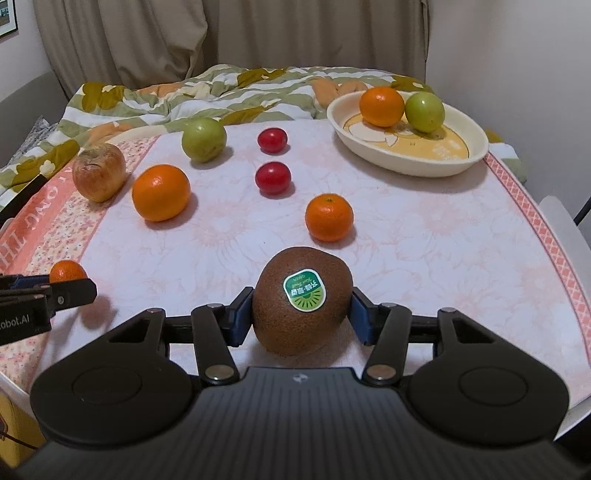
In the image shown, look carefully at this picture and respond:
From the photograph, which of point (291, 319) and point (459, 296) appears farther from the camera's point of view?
point (459, 296)

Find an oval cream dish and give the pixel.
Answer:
(472, 154)

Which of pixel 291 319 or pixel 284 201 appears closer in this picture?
pixel 291 319

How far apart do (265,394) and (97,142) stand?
3.465 feet

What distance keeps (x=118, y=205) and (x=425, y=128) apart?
1.252ft

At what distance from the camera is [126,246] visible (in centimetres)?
22.4

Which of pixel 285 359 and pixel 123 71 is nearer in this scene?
pixel 285 359

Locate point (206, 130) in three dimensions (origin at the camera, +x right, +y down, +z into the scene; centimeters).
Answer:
(-10.3, -11.1, 28.1)

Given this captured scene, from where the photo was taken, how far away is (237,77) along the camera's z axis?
3.481ft

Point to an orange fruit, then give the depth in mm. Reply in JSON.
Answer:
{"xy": [382, 106], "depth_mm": 307}

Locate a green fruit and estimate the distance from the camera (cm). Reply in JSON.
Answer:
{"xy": [424, 112], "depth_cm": 29.7}

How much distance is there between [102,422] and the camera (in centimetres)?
3.3

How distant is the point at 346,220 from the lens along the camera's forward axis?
0.202 metres

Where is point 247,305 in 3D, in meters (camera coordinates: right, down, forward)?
(-0.024, 0.035, 0.123)

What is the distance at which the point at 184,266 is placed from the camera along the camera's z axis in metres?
0.206

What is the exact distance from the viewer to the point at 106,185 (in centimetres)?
25.6

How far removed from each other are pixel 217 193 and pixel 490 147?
55.3 cm

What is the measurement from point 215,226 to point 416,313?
0.577 ft

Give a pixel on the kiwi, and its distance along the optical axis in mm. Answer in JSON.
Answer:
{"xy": [301, 299], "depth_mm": 116}

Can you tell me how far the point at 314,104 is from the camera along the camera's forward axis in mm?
805

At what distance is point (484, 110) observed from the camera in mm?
778
